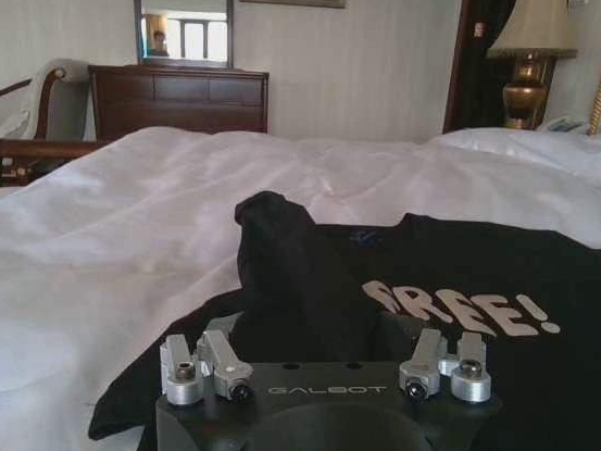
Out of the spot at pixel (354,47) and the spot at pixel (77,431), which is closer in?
spot at pixel (77,431)

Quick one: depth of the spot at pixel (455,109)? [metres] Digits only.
3.57

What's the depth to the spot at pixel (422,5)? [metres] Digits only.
3.40

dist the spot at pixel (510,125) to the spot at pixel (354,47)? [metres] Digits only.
1.49

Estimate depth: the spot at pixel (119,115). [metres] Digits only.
2.81

